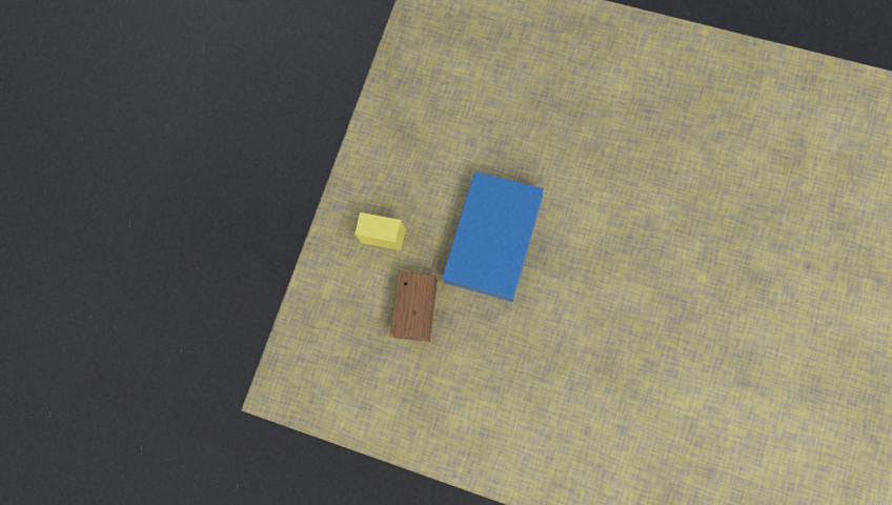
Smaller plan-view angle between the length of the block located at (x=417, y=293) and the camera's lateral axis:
83 deg
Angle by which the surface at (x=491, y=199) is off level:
0 deg
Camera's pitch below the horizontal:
76 deg
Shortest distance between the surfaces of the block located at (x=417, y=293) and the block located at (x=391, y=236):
1.3 inches
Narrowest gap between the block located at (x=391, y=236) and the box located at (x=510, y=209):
2.5 inches
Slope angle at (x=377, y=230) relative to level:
0 deg
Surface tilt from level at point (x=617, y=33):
0 deg
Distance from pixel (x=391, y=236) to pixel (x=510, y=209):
5.6 inches
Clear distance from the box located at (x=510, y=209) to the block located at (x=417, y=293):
0.4 inches
